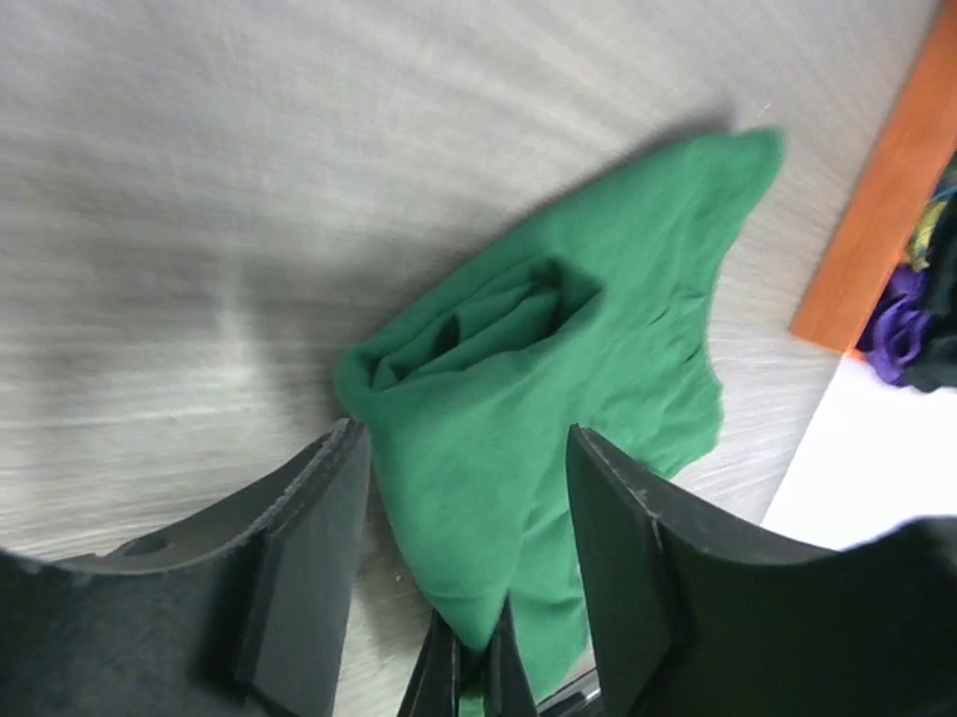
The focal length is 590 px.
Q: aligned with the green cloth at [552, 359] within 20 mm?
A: no
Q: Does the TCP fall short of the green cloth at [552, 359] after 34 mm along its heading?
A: yes
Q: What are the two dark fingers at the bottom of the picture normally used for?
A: Gripping and picking things up
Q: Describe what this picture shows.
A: A dark two-fingered gripper is at a crumpled green cloth on a greyish wood-grain surface, with part of an orange-edged container holding dark and purple items at the right.
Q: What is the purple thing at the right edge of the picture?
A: It looks like a bunched-up piece of purple material, lying next to something black.
